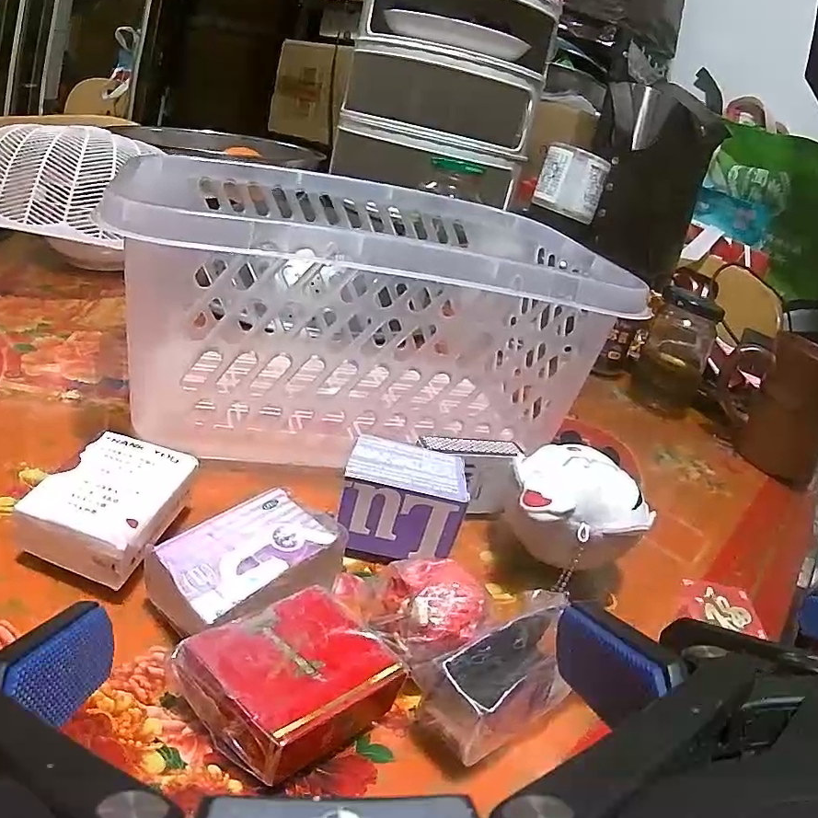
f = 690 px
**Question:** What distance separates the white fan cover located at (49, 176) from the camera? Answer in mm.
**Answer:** ~462 mm.

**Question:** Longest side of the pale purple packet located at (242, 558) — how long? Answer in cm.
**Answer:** ~7 cm.

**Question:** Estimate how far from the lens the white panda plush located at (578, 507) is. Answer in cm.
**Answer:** ~29 cm.

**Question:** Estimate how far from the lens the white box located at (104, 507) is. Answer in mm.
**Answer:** ~251 mm.

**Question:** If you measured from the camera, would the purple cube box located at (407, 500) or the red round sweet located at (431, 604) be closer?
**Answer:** The red round sweet.

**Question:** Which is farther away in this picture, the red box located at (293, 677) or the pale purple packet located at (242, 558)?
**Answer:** The pale purple packet.

